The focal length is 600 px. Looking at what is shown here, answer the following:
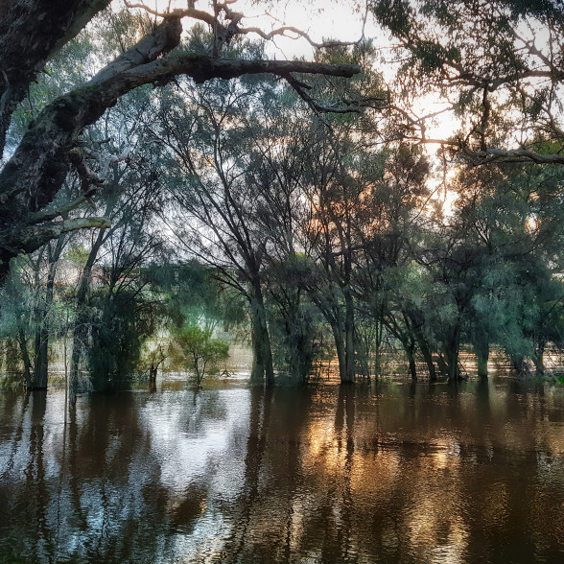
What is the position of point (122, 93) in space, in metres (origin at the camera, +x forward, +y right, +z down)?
(4.90, -1.31, -1.54)

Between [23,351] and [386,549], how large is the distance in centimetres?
1861

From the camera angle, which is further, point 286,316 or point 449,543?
point 286,316

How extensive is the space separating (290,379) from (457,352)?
7093 mm

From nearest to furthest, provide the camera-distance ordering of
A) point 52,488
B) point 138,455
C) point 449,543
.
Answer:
1. point 449,543
2. point 52,488
3. point 138,455

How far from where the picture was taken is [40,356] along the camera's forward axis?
21160 mm

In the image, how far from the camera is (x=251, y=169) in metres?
22.5

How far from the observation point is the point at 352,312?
76.7 ft

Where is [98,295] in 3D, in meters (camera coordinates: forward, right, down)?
(21.18, -6.51, 0.49)

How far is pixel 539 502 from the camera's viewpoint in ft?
23.0

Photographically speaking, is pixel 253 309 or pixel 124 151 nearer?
pixel 124 151

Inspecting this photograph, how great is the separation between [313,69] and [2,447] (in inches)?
356

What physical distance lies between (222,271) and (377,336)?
7.25 m

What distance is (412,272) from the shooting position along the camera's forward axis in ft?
81.4

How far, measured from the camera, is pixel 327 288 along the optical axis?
2273 cm

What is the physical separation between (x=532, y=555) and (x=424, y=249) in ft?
63.1

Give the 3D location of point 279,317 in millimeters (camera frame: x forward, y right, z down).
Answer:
(23356, -93, 1369)

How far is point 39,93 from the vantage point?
540 inches

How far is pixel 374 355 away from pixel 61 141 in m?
22.2

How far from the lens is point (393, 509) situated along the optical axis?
22.1 feet

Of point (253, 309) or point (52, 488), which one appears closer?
point (52, 488)

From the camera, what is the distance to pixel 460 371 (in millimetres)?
26587

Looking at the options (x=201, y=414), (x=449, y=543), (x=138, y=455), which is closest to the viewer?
(x=449, y=543)
